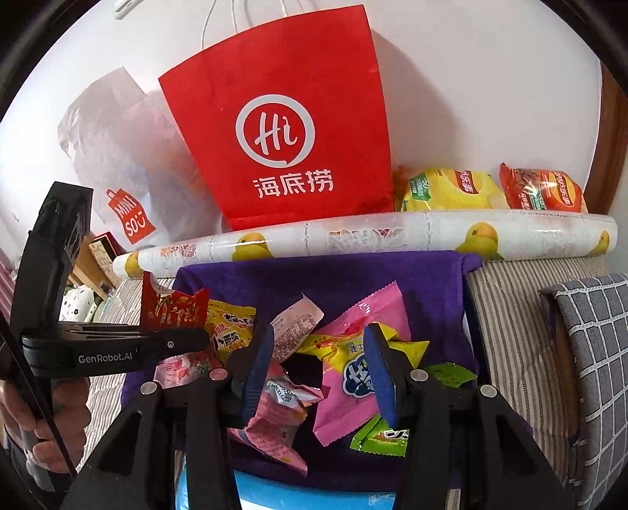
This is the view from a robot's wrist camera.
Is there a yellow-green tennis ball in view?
No

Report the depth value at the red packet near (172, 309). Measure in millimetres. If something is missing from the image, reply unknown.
153

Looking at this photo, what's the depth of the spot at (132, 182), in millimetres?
236

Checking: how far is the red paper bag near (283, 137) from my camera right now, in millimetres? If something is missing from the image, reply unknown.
217

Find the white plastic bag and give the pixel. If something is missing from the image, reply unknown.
(130, 165)

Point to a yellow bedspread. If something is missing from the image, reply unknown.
unknown

